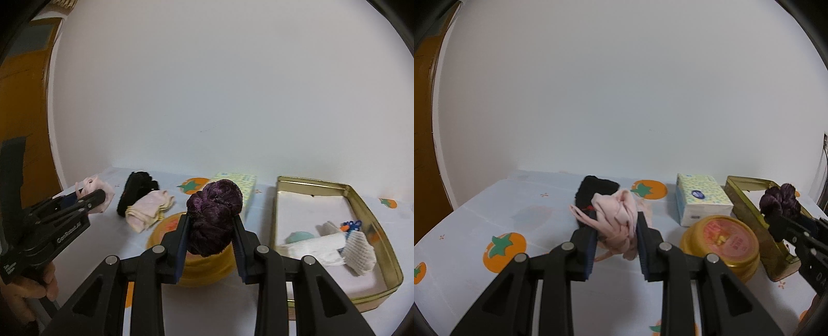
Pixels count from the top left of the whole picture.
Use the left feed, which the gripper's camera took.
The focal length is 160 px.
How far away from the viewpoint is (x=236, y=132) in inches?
14.99

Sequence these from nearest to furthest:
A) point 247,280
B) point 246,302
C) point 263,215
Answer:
1. point 247,280
2. point 246,302
3. point 263,215

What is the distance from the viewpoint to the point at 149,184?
14.18 inches

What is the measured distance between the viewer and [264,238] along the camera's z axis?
0.760 feet

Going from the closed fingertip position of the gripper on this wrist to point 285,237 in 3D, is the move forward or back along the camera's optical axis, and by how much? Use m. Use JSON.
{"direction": "forward", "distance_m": 0.086}

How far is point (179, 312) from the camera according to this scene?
0.406 ft

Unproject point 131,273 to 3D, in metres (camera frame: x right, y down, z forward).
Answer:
(-0.038, 0.048, 0.062)

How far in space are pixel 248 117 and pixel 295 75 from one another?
162mm

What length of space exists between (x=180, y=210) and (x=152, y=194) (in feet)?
0.218

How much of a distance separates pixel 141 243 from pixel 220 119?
0.328 m

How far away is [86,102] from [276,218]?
2.948ft

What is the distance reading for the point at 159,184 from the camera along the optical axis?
441mm

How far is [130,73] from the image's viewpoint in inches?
16.20

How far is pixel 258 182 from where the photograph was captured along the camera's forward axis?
410 mm

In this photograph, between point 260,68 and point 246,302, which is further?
point 260,68

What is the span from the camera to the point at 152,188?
359 mm

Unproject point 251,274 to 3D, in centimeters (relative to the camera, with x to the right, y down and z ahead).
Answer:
(2.0, 4.5, 6.2)

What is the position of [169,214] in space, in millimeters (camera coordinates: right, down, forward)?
(-77, 73, 305)

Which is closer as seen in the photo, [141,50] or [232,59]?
[232,59]

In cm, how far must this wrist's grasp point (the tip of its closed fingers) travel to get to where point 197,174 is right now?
35.0

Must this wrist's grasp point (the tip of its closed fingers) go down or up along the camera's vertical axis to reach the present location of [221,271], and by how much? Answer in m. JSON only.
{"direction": "down", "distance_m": 0.057}

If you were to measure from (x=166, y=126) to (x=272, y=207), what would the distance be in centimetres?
36.6

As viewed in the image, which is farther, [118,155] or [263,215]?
[118,155]

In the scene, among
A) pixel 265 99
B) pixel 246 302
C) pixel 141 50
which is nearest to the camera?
pixel 246 302

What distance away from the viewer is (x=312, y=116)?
28.8 centimetres

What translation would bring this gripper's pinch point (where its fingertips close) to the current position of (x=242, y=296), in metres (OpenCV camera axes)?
(0.038, 0.100, 0.013)

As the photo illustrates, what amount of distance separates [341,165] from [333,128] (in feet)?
0.323
